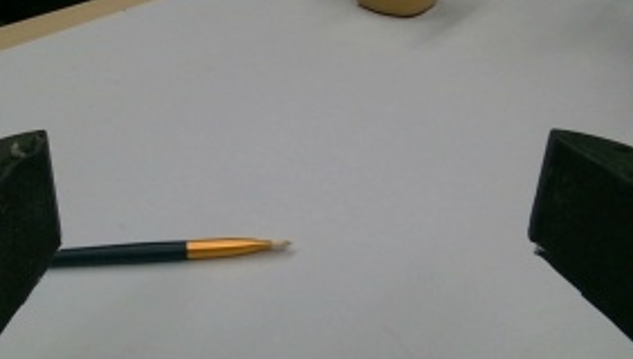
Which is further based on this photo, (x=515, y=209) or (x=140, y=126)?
(x=140, y=126)

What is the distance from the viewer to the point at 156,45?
354 millimetres

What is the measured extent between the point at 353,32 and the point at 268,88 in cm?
11.4

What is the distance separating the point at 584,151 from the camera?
7.2 centimetres

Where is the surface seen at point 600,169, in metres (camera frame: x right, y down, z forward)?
(0.037, -0.002, 0.069)

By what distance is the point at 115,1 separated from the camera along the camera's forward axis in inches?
18.79

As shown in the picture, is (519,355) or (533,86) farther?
(533,86)

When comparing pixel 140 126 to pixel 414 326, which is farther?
pixel 140 126

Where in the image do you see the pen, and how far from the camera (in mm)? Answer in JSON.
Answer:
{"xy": [167, 250], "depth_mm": 197}

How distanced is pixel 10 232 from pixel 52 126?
22.5cm

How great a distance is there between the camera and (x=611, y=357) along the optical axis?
0.185 metres

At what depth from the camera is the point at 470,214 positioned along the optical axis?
0.237 metres

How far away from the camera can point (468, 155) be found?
27.2cm

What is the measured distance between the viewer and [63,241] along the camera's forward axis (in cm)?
20.3

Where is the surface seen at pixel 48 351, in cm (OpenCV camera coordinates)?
(-9.4, 6.0, 16.4)

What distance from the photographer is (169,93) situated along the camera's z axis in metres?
0.304

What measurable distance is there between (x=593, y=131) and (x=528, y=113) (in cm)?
3.5

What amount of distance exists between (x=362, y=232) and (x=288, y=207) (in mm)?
36
